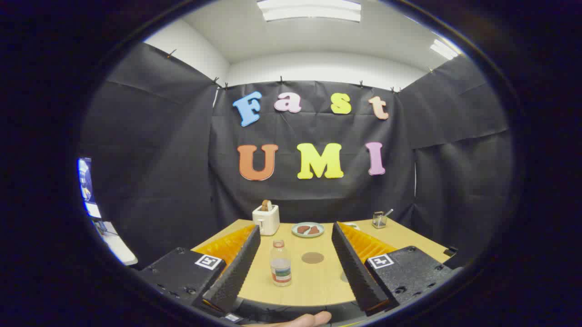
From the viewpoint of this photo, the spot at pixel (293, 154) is 109.9cm away.
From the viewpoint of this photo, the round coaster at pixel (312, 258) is 49.7cm away.
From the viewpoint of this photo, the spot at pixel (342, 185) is 105.7cm away.
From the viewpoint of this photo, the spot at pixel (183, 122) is 81.2cm away.
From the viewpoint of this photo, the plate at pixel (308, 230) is 76.1cm away.
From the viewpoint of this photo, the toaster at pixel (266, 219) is 75.4cm away.
